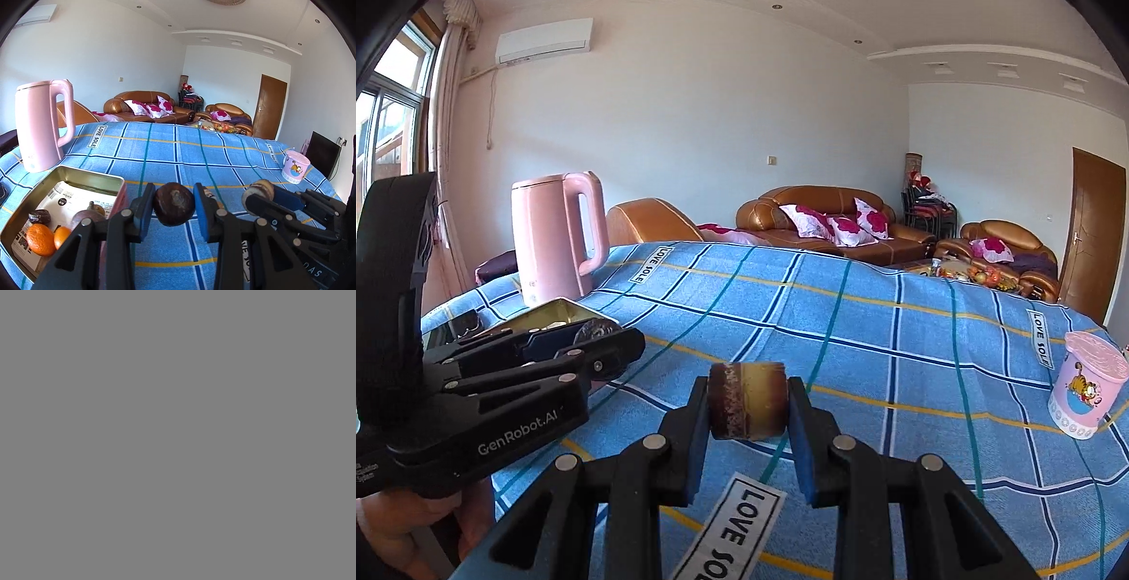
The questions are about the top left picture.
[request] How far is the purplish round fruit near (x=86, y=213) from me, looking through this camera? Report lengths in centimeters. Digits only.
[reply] 12.0
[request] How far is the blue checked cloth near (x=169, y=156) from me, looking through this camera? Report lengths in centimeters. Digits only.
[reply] 35.1
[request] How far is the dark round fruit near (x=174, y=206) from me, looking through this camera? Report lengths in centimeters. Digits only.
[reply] 9.8
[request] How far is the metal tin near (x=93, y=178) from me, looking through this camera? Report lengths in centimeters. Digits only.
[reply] 20.0
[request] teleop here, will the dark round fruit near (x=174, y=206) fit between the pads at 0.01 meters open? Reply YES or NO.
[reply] NO
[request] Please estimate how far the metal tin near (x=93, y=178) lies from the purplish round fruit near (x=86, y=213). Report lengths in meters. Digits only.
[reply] 0.092
